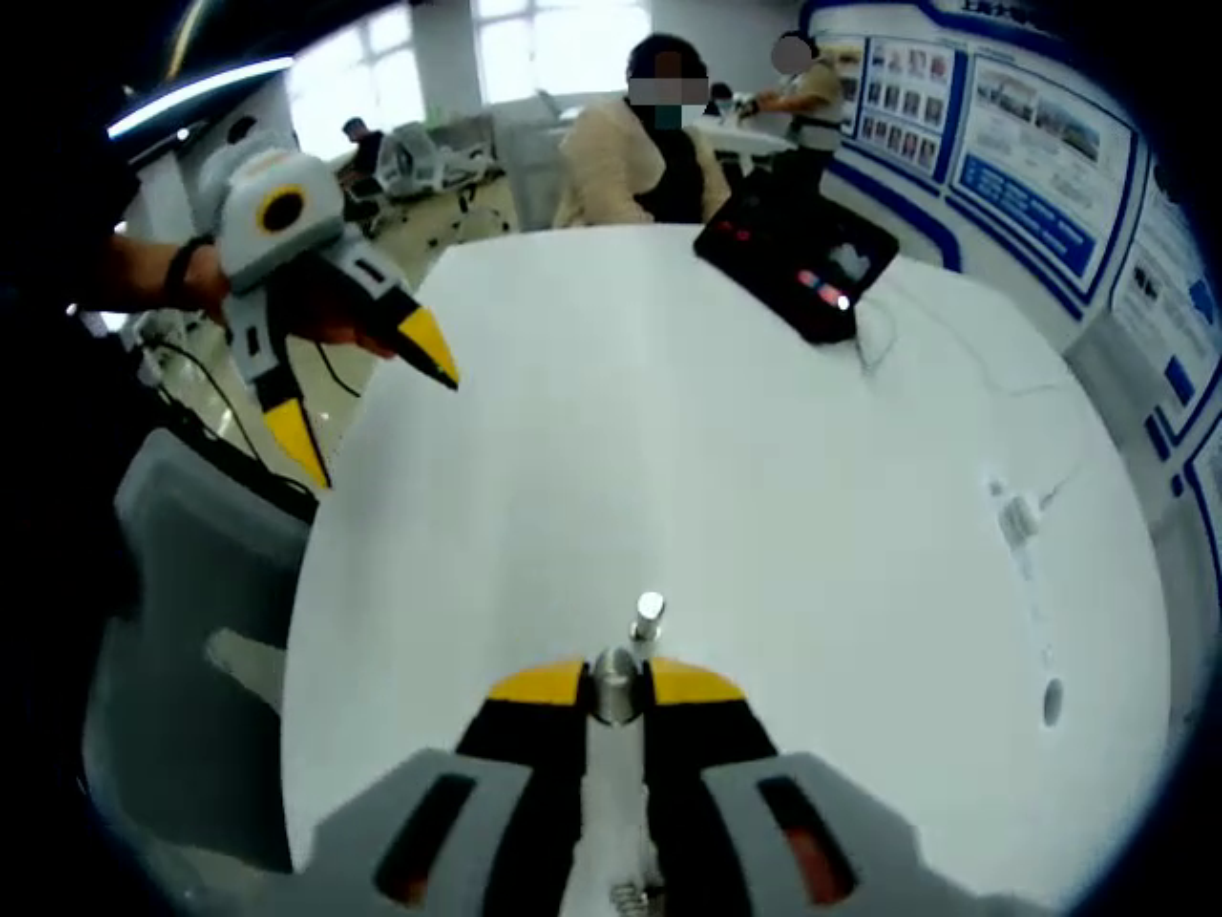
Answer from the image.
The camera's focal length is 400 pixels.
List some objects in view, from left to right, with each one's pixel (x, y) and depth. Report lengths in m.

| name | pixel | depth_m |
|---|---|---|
| office chair | [432, 167] | 1.686 |
| office chair | [529, 153] | 0.739 |
| office chair | [732, 165] | 1.393 |
| black case | [778, 241] | 0.366 |

